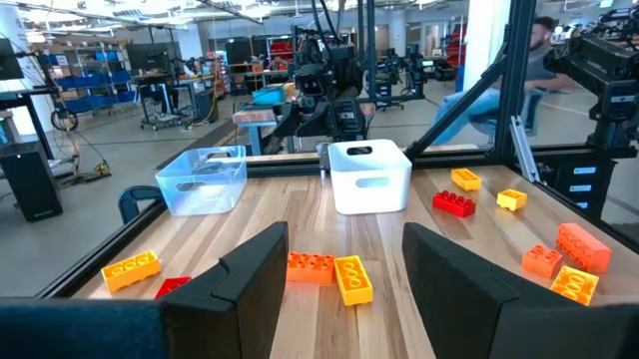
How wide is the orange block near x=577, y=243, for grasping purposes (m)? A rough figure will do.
about 0.04m
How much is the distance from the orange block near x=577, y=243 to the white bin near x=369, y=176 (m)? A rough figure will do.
about 0.29m
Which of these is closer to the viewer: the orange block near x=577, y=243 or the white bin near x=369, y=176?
the orange block
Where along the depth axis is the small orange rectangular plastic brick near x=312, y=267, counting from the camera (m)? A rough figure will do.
about 0.40m
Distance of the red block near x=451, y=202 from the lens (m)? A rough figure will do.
about 0.54m
